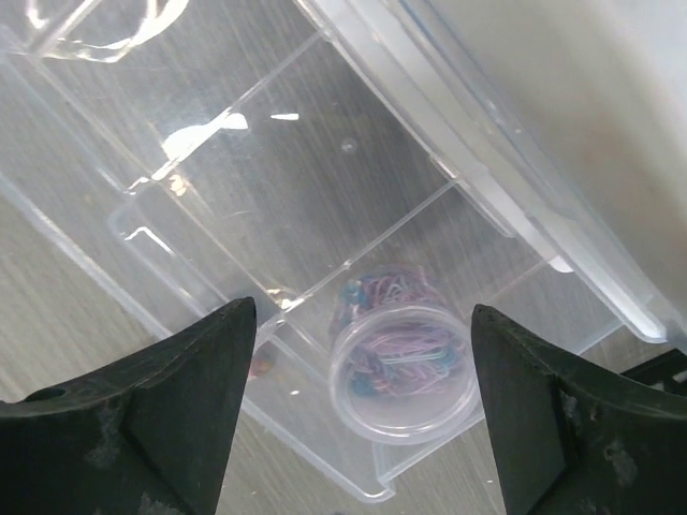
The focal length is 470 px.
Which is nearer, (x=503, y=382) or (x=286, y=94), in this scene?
(x=503, y=382)

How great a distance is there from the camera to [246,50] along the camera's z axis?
250 mm

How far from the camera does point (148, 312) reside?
298 millimetres

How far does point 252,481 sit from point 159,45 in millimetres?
295

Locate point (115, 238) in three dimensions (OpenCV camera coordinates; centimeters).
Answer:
(-13.5, -1.1, 28.2)

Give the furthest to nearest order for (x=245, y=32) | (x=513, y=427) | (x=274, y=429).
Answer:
(x=274, y=429) > (x=245, y=32) > (x=513, y=427)

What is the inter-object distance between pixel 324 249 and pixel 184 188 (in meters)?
0.089

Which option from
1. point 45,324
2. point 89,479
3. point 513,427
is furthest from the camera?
point 45,324

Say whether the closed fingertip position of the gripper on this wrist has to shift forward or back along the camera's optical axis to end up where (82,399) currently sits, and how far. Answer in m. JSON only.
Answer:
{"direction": "back", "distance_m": 0.076}

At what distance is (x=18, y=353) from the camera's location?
303 mm

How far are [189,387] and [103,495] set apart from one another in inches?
1.22

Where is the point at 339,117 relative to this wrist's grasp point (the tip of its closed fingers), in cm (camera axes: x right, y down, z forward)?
(-0.7, -9.7, 11.4)

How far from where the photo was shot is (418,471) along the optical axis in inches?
13.82

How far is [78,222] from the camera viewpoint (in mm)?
278

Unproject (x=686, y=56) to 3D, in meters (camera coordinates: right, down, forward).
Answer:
(0.052, -0.031, 0.067)

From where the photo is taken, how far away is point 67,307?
0.966 feet

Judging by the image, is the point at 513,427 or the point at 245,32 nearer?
the point at 513,427

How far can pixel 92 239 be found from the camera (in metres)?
0.281

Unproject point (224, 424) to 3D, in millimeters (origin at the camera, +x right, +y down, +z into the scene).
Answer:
(-31, 44, 122)

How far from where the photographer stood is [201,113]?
26.0 centimetres

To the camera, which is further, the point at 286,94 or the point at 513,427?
the point at 286,94

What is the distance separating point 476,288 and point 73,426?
0.885 feet

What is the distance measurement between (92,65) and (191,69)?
0.166ft

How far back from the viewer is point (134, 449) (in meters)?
0.077

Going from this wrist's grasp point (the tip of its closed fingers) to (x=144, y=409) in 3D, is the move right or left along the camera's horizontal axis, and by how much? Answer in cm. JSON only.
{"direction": "left", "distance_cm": 3.9}

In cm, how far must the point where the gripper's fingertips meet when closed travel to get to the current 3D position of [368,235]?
14.1

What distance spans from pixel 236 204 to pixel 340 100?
85 mm
